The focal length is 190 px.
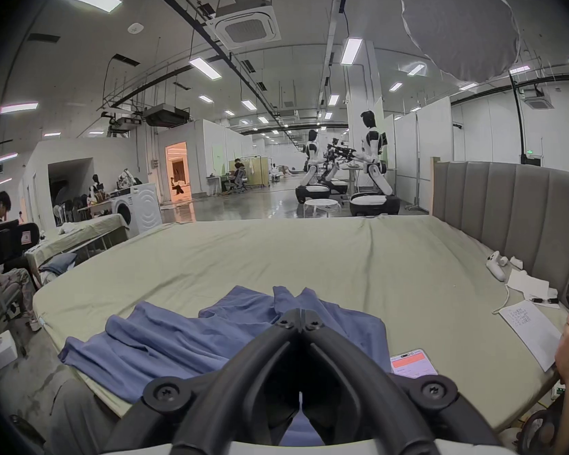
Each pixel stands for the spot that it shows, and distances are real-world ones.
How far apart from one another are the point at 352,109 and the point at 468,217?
608.7cm

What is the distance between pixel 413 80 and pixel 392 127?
5460mm

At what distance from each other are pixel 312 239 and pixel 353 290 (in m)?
0.39

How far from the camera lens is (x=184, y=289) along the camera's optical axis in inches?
19.32

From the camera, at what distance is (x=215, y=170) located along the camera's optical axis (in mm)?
7620

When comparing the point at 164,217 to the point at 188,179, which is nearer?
the point at 164,217

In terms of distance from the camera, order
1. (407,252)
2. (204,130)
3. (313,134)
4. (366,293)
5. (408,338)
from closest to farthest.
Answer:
1. (408,338)
2. (366,293)
3. (407,252)
4. (313,134)
5. (204,130)

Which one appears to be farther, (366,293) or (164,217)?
(164,217)

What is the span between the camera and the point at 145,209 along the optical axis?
247.1 centimetres

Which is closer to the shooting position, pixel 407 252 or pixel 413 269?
pixel 413 269

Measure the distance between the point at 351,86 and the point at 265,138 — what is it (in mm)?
4234

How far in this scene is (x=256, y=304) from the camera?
419 mm

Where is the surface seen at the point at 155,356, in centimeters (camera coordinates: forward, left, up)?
(25.6, 24.3, -23.4)

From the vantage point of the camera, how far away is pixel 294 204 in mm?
4398

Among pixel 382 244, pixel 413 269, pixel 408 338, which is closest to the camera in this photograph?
pixel 408 338

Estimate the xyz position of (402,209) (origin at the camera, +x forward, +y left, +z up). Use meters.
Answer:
(3.007, -2.078, 0.319)

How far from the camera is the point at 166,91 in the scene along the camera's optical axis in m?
5.97

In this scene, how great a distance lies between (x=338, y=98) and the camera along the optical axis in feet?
21.76

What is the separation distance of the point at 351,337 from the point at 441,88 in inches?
424.38

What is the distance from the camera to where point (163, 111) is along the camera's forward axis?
5.08 metres

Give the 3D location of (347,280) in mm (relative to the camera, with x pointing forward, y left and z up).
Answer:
(485, -165, -141)

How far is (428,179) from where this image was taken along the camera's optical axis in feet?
8.21

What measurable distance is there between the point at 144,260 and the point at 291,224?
75.3 cm
